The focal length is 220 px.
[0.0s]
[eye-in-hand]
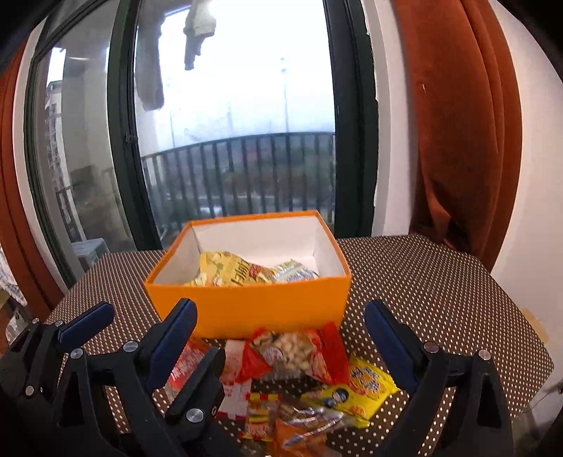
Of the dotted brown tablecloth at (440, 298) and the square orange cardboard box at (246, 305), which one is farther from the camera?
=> The dotted brown tablecloth.
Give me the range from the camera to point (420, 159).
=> 17.5 inches.
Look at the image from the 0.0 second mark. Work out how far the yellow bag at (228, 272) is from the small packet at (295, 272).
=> 5.1 inches.
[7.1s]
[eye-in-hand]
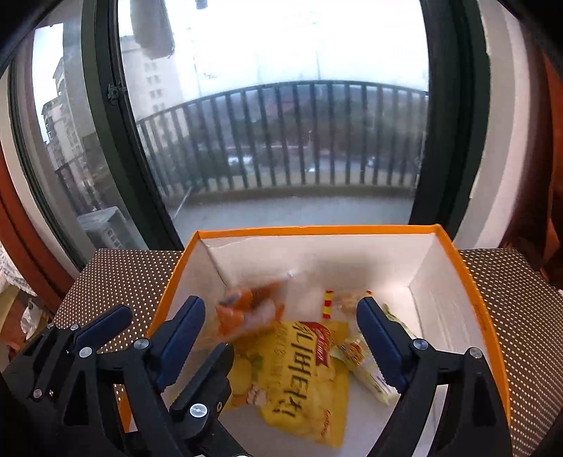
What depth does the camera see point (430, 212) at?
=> 18.1 inches.
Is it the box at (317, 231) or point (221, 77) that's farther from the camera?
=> Point (221, 77).
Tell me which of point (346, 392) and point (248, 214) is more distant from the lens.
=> Point (248, 214).
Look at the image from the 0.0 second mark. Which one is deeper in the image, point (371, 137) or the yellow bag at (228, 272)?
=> Point (371, 137).
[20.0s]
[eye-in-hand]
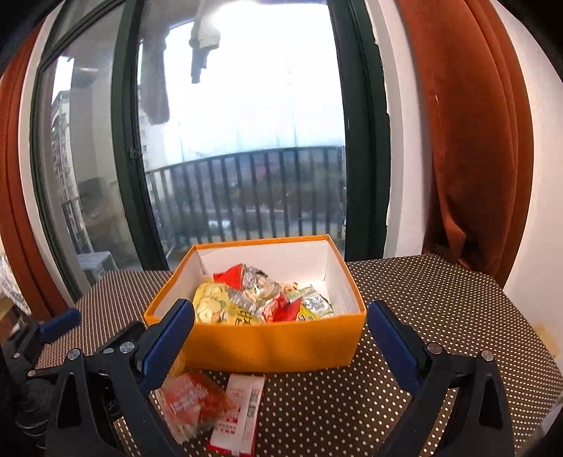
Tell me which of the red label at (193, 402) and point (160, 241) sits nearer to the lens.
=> The red label at (193, 402).
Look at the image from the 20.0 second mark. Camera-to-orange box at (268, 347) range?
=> 9.9 inches.
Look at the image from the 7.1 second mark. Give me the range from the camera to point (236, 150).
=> 18.1 inches.
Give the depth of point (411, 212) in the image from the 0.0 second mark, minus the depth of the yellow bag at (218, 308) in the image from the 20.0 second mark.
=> 10.8 inches.
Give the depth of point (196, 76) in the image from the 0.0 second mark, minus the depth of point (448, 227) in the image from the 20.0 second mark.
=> 3.8 inches.
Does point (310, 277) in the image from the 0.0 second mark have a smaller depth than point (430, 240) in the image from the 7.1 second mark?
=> No.
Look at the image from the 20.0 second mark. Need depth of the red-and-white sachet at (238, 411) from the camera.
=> 8.6 inches.
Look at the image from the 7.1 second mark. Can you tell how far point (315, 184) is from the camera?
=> 19.7 inches.
